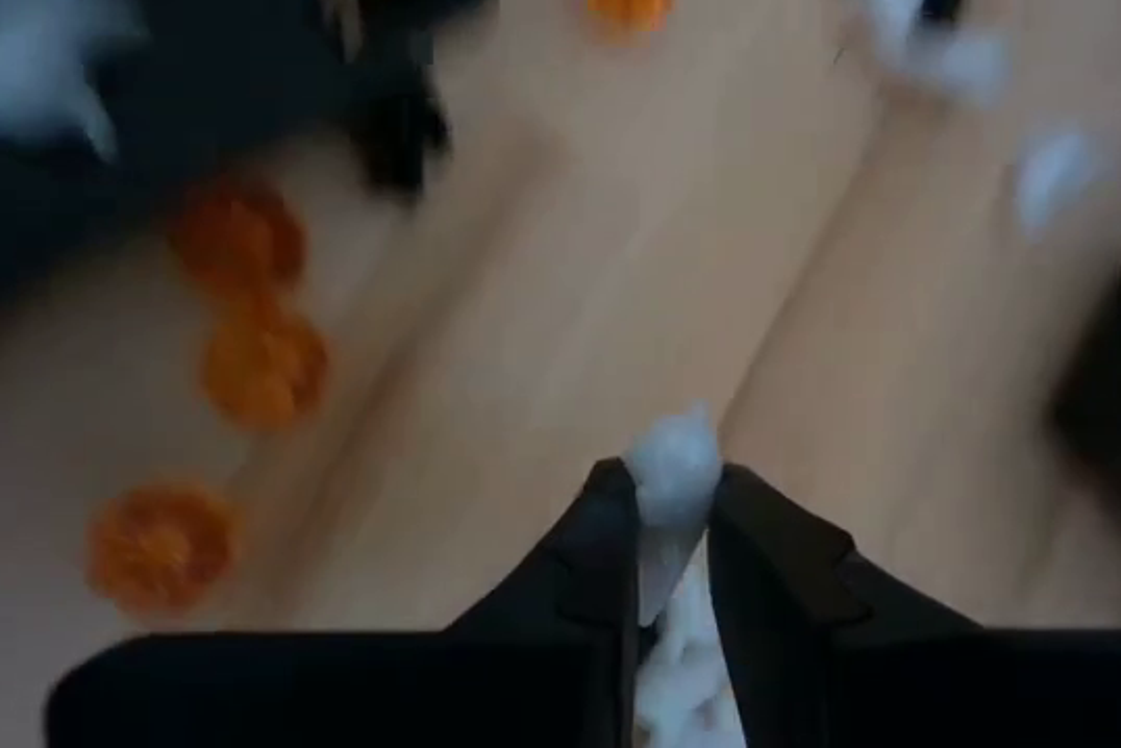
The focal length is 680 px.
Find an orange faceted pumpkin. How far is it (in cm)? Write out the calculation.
Position in the image: (165, 530)
Edge pixels: (162, 486), (162, 615)
Size in the image = 615 - 486 = 129 px
True size: about 2.4 cm
Distance = focal length * true size / size in the image = 680 * 2.4 / 129 = 12.7 cm
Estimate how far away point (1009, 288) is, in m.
0.222
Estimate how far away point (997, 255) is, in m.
0.218
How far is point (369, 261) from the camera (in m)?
0.141
